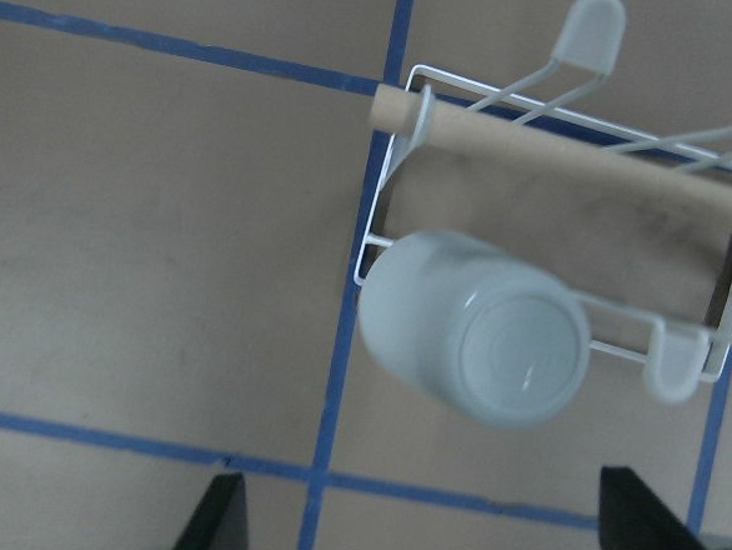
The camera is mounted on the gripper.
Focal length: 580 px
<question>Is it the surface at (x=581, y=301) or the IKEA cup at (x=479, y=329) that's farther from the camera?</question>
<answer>surface at (x=581, y=301)</answer>
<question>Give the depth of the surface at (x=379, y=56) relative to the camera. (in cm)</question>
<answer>34.2</answer>
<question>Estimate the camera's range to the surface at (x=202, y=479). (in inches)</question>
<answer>13.9</answer>
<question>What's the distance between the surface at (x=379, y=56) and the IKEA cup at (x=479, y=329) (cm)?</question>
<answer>21.2</answer>
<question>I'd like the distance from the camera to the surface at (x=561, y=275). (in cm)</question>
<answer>35.0</answer>
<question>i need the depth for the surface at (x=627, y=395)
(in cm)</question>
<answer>35.5</answer>
